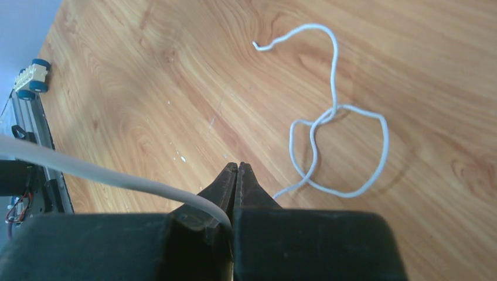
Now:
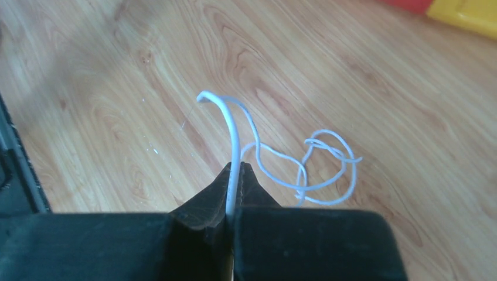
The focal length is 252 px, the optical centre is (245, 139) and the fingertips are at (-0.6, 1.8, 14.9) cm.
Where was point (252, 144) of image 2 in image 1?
[300, 128]
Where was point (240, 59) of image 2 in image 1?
[275, 26]
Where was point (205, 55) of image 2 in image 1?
[233, 35]
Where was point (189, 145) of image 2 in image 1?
[220, 145]
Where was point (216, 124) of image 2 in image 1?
[252, 112]
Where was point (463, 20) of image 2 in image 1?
out of view
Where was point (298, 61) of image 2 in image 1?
[352, 5]
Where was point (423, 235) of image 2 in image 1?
out of view
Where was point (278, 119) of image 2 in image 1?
[335, 87]
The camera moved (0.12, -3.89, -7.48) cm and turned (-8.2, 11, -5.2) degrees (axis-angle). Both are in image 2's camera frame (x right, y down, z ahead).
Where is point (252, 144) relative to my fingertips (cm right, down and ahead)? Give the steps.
Same point in image 1: (300, 128)
Lens distortion: small
With the camera's turn undone = (300, 128) rotated by (8.2, -11, 5.2) degrees = (254, 95)
Disparity in y = 95 - 144 = -49 px
Pixels from centre = 95 - 139 = -44 px
Depth = (focal length * move down - pixels from centre * move ahead) / disparity = (252 * (-3.89) - (-44) * (-7.48)) / (-49) = (-980.28 - 329.12) / (-49) = -1309.4 / (-49) = 26.7 cm
Right of the camera = (x - centre x) * depth / focal length = (252 - 245) * 26.7 / 252 = 0.7 cm
Down from the camera = (y - centre y) * depth / focal length = (144 - 139) * 26.7 / 252 = 0.5 cm
Offset = (right, down, depth) - fingertips = (0.7, 0.5, 26.7) - (-0.6, 1.8, 14.9) = (1.3, -1.3, 11.8) cm
Between the fingers? no
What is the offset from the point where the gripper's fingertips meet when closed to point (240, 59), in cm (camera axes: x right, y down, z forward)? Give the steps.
Same point in image 1: (275, 26)
Lens distortion: small
With the camera's turn undone = (275, 26) rotated by (8.2, -11, 5.2) degrees = (239, -18)
Disparity in y = -18 - 59 = -77 px
Pixels from centre = -18 - 139 = -157 px
Depth = (focal length * move down - pixels from centre * move ahead) / disparity = (252 * (-3.89) - (-157) * (-7.48)) / (-77) = (-980.28 - 1174.36) / (-77) = -2154.64 / (-77) = 28.0 cm
Right of the camera = (x - centre x) * depth / focal length = (240 - 245) * 28.0 / 252 = -0.6 cm
Down from the camera = (y - centre y) * depth / focal length = (59 - 139) * 28.0 / 252 = -8.9 cm
Offset = (right, down, depth) - fingertips = (-0.6, -8.9, 28.0) - (-0.6, 1.8, 14.9) = (0.0, -10.7, 13.1) cm
Between the fingers? no
